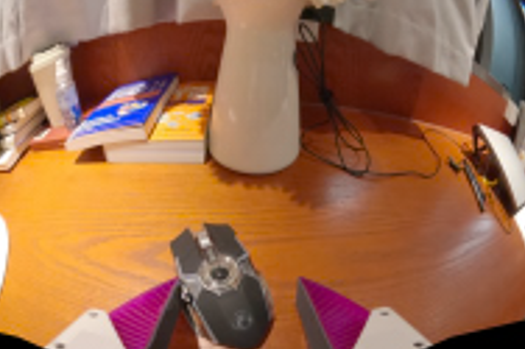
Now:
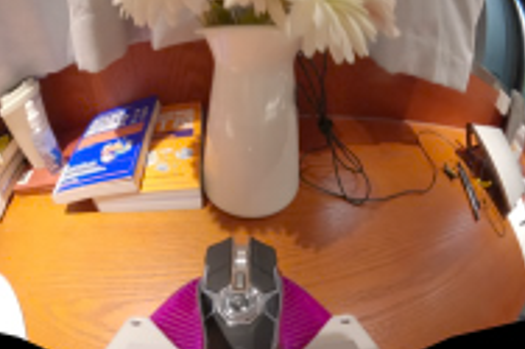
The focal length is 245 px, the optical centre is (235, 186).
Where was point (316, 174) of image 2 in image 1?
[319, 148]
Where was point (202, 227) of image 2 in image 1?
[201, 179]
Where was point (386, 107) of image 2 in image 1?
[393, 103]
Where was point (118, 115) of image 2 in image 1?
[139, 86]
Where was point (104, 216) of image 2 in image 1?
[111, 165]
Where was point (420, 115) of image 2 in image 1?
[427, 116]
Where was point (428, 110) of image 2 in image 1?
[435, 111]
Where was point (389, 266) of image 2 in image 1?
[388, 234]
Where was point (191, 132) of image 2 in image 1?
[203, 101]
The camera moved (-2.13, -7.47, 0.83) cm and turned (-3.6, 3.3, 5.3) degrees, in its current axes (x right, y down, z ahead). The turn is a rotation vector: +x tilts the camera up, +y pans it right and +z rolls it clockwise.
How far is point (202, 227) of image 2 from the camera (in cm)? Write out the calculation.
Same point in image 1: (201, 179)
Lens distortion: small
Corrected for the turn = (201, 179) rotated by (3.6, -3.3, -5.3) degrees = (185, 167)
Shift in y = 167 - 227 = -60 px
Pixels from centre = 167 - 186 = -19 px
Depth = (focal length · move down - pixels from centre · move ahead) / shift = (245 · (-7.47) - (-19) · 0.83) / (-60) = (-1830.15 - (-15.77)) / (-60) = -1814.38 / (-60) = 30.2 cm
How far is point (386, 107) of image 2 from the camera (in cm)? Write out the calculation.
Same point in image 1: (393, 103)
Lens distortion: too large to triangulate
Estimated depth ≈ 45.4 cm
